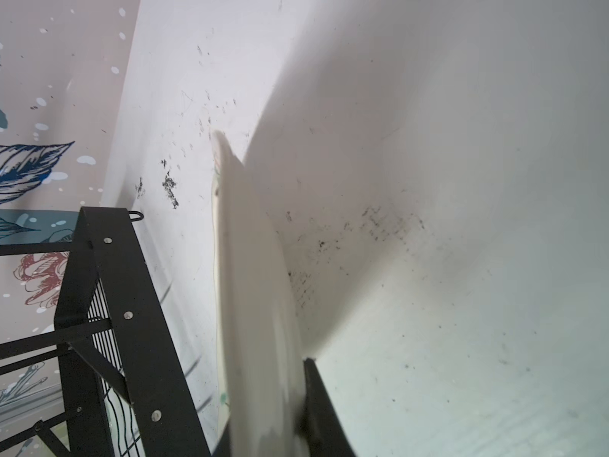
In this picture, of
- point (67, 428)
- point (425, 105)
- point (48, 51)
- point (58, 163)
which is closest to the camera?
point (425, 105)

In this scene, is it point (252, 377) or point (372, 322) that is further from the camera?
point (372, 322)

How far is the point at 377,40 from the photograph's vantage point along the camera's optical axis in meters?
0.15

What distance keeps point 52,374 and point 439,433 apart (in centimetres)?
102.2

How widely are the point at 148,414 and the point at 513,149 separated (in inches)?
12.17

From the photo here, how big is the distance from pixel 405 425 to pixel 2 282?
0.75 metres

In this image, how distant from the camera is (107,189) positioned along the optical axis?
441 millimetres

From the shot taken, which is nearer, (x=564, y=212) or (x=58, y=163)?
(x=564, y=212)

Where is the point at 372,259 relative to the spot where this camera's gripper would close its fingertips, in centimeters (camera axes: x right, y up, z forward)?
(4.9, 3.2, 6.3)

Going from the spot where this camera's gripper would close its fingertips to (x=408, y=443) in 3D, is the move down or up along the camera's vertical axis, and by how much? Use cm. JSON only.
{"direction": "down", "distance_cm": 6.4}

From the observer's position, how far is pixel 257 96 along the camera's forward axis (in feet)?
0.69

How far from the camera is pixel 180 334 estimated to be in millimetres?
298

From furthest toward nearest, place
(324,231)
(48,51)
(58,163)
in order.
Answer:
(58,163) → (48,51) → (324,231)

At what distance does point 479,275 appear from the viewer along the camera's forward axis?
131mm

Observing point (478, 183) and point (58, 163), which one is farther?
point (58, 163)

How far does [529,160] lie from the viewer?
119 millimetres

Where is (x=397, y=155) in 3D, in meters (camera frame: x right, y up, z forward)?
(0.052, 0.039, 0.149)

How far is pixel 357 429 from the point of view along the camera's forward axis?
16.7 cm

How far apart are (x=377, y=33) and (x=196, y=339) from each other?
303 mm

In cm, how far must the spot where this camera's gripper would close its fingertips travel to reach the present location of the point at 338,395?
10.0

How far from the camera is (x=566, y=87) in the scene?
4.42 inches

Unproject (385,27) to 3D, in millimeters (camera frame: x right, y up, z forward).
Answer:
(46, 109, 151)

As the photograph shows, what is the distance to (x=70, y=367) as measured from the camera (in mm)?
400

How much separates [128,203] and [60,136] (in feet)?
0.58

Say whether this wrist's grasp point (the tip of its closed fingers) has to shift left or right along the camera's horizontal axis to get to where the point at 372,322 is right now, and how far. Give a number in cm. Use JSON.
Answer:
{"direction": "right", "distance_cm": 5.0}

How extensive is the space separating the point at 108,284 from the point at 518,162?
343 millimetres

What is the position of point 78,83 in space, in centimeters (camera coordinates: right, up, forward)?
(-36.2, 21.6, 37.5)
